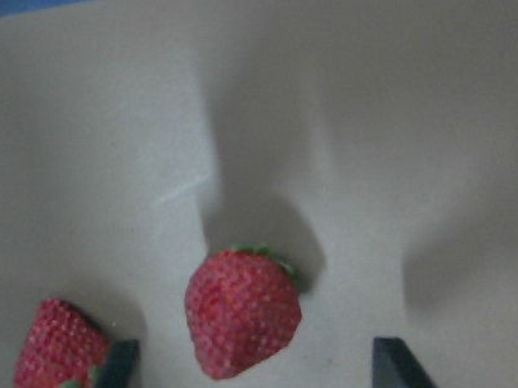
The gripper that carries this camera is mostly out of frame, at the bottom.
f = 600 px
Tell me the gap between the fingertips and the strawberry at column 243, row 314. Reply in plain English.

The gap between the jaw tips and the strawberry at column 243, row 314 is about 2.2cm.

